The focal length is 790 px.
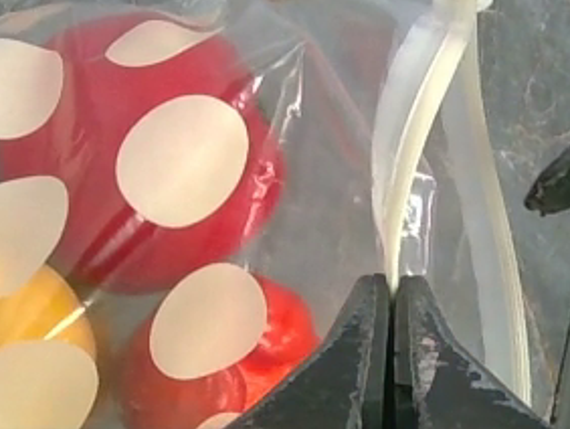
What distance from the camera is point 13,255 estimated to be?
0.21 metres

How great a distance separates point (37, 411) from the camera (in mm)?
205

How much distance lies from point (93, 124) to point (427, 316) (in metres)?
0.14

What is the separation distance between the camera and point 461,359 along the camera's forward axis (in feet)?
0.33

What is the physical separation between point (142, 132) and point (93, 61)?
30mm

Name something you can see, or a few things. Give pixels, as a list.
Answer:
- white zip strip (427, 110)

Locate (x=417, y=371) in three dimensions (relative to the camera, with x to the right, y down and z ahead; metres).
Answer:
(0.016, 0.019, 0.097)

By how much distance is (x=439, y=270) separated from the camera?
0.40m

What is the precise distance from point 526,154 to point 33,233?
340 millimetres

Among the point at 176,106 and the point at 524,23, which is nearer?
the point at 176,106

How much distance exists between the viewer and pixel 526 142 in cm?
48.2

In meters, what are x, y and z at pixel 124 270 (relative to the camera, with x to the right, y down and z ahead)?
(-0.041, 0.014, 0.216)

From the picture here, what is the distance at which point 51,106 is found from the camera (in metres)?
0.23

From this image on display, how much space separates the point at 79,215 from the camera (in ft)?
0.72

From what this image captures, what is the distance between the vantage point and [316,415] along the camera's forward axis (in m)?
0.09

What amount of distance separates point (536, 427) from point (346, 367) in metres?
0.03
